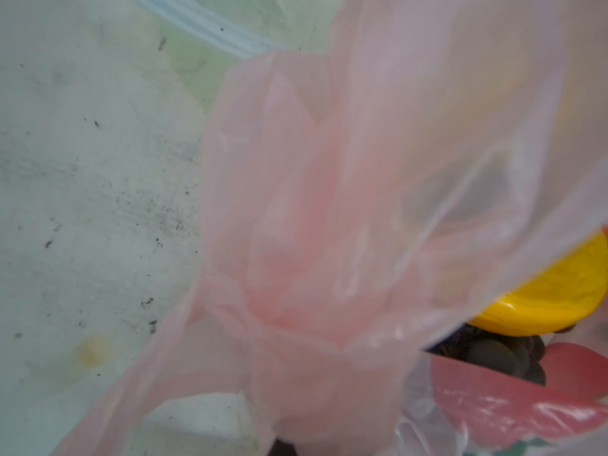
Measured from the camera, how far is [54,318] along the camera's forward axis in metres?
0.120

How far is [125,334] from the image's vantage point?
12.5cm

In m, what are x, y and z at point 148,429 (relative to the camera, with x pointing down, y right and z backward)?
(0.086, -0.070, -0.124)

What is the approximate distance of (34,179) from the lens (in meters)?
0.123

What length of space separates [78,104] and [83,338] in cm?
10.3

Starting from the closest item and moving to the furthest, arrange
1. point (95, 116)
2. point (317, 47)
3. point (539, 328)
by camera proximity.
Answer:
point (539, 328) → point (95, 116) → point (317, 47)

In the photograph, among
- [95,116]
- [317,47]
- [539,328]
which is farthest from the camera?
[317,47]

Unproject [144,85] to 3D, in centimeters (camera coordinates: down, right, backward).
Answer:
(-7.0, -8.3, -13.9)

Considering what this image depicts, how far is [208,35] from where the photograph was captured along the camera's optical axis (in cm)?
15.0

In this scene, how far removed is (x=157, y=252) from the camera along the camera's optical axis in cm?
13.2

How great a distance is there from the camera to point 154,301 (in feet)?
0.425

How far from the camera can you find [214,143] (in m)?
0.145

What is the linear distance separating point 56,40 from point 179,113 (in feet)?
0.202

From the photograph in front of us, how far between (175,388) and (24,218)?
9.8cm

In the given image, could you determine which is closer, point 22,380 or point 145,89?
point 22,380

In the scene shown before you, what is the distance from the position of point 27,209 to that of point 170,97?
0.260 ft

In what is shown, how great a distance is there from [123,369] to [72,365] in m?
0.019

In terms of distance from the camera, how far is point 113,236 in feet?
0.421

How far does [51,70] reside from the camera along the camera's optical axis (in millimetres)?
130

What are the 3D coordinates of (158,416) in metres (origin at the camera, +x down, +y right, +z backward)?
(0.081, -0.067, -0.125)

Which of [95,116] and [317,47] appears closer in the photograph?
[95,116]

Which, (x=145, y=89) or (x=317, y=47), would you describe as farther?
(x=317, y=47)
